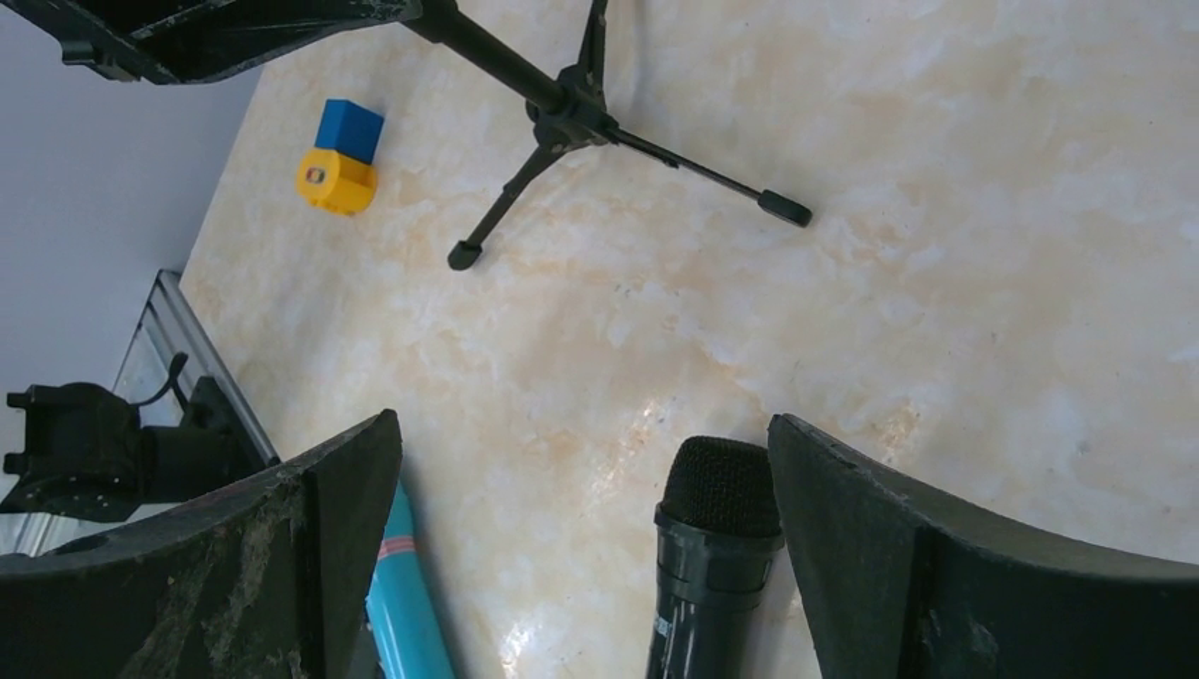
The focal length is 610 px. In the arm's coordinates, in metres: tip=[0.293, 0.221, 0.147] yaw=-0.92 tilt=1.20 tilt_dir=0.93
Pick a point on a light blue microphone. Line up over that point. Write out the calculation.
Light blue microphone: at (413, 654)
Where the gripper would land: (742, 451)
Offset right in the picture: about -0.198 m
Offset up in the picture: about -0.100 m
Picture right, in the arm's axes = (cos(yaw), sin(yaw)) = (cos(-0.92), sin(-0.92)) = (0.606, -0.796)
Picture up, in the arm's axes = (-sin(yaw), cos(yaw)) = (0.796, 0.606)
Move = offset right * picture right + offset up * picture up = -0.198 * (0.606, -0.796) + (-0.100) * (0.796, 0.606) = (-0.200, 0.097) m
New position = tip + move = (0.293, 0.221) + (-0.200, 0.097) = (0.093, 0.318) m
Distance to move = sqrt((-0.200)^2 + 0.097^2) = 0.222 m
Lined up to begin with (within 0.02 m)? 0.222 >= 0.02, so no
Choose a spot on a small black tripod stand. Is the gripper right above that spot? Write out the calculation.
Small black tripod stand: at (576, 126)
Where the gripper would land: (742, 451)
Offset right in the picture: about -0.070 m
Offset up in the picture: about 0.156 m
Picture right, in the arm's axes = (cos(yaw), sin(yaw)) = (cos(-0.92), sin(-0.92)) = (0.606, -0.796)
Picture up, in the arm's axes = (-sin(yaw), cos(yaw)) = (0.796, 0.606)
Move = offset right * picture right + offset up * picture up = -0.070 * (0.606, -0.796) + 0.156 * (0.796, 0.606) = (0.082, 0.150) m
New position = tip + move = (0.293, 0.221) + (0.082, 0.150) = (0.375, 0.371) m
Distance to move = sqrt(0.082^2 + 0.150^2) = 0.171 m
Lined up (within 0.02 m)? 0.171 >= 0.02, so no
